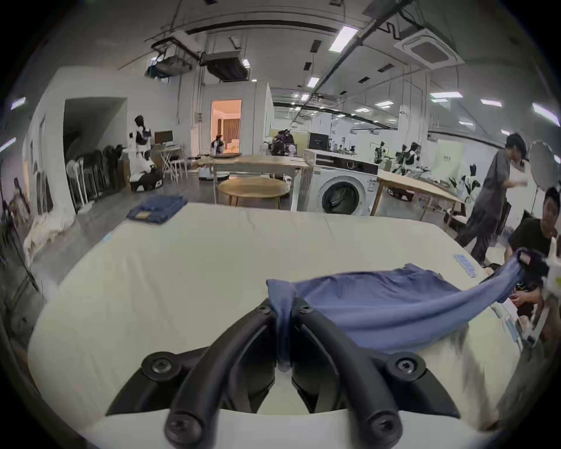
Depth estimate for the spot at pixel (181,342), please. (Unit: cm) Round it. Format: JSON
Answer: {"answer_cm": 23}
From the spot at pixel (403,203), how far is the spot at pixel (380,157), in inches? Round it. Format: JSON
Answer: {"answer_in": 119}
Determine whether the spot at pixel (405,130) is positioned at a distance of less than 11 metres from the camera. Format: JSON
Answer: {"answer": true}
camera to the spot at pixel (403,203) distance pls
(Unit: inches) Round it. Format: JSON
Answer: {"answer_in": 130}
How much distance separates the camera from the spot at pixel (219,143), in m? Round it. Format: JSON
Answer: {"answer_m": 2.94}
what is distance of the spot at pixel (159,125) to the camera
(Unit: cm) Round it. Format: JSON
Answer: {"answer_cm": 354}
